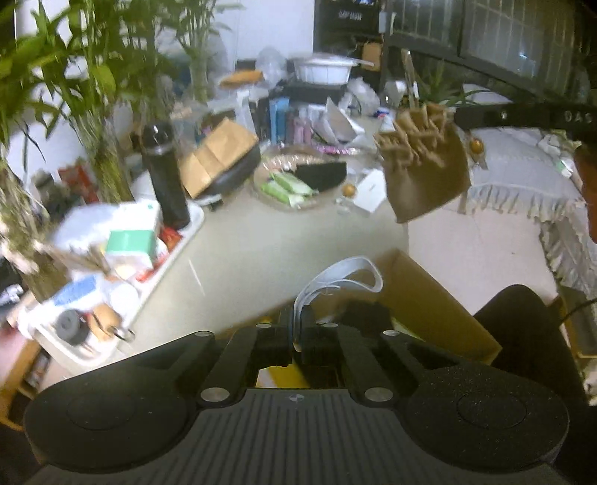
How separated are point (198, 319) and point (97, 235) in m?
0.27

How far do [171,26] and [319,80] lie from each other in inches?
21.72

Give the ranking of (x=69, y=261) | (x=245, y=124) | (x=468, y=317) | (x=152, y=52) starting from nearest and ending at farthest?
1. (x=468, y=317)
2. (x=69, y=261)
3. (x=152, y=52)
4. (x=245, y=124)

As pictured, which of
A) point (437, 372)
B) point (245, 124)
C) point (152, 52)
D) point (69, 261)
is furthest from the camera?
point (245, 124)

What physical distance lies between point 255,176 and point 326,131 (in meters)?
0.33

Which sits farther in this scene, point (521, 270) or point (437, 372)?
point (521, 270)

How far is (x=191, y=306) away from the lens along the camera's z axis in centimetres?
43.4

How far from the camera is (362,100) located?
110.2 centimetres

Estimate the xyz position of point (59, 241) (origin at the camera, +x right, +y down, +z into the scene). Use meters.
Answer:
(-0.479, -0.014, 0.409)

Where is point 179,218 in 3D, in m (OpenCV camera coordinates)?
(-0.247, -0.065, 0.553)

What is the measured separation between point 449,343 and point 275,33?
5.214 feet

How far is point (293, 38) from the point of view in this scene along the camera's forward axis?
1.17 m

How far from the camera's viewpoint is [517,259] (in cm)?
114.8

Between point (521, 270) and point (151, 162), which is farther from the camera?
point (521, 270)

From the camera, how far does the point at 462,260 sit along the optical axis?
1.15 meters

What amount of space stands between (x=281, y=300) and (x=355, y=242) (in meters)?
0.21

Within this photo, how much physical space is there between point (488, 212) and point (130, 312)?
172.0cm

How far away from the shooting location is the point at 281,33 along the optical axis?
1164 mm

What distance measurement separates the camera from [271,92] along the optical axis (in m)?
0.91

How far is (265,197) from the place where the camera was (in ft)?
2.19

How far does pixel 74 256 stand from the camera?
407mm

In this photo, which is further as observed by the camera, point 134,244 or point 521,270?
point 521,270

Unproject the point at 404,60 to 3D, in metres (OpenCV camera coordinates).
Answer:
(0.247, -0.425, 0.486)
